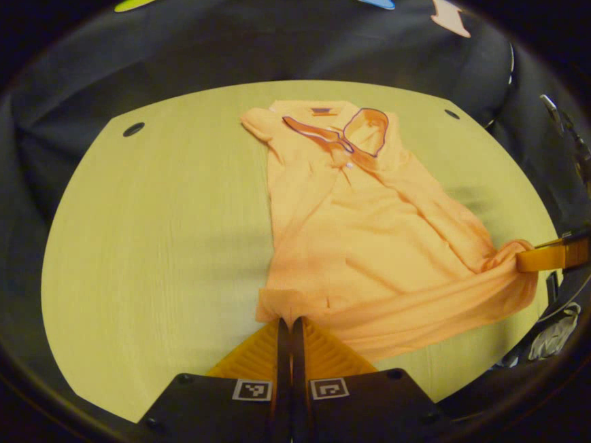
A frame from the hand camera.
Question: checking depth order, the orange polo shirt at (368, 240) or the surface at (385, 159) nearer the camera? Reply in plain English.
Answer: The closer one is the orange polo shirt at (368, 240).

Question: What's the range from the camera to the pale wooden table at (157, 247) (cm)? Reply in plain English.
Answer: It's about 20.9 cm away.

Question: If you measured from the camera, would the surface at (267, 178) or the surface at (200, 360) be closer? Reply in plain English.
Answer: Looks like the surface at (200, 360).

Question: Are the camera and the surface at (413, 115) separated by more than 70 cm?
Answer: no

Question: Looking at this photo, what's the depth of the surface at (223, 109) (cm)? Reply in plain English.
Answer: The surface at (223, 109) sits about 39.3 cm away.

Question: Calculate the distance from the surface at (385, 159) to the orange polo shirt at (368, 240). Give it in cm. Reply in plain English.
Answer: Just about 15.3 cm.

